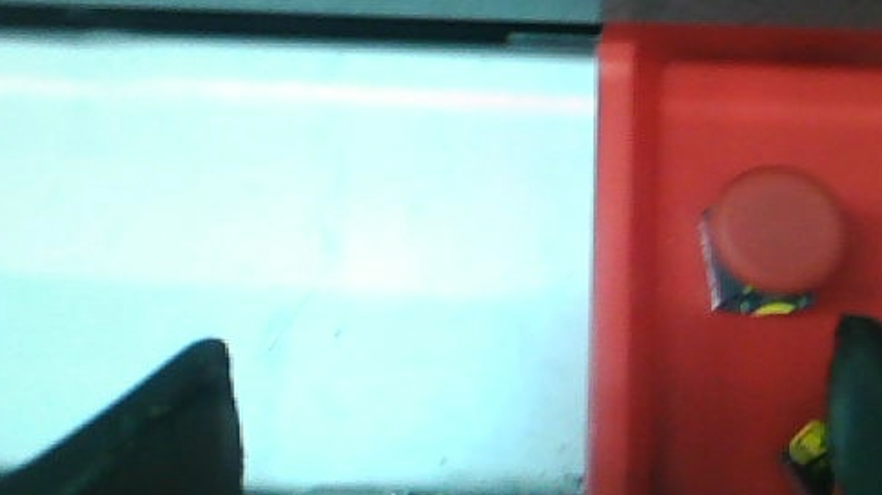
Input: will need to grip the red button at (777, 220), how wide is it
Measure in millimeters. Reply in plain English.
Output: Side to side, the width of the red button at (777, 220) is about 37 mm.
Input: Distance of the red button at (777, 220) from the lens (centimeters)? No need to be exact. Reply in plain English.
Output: The distance between the lens and the red button at (777, 220) is 25 cm.
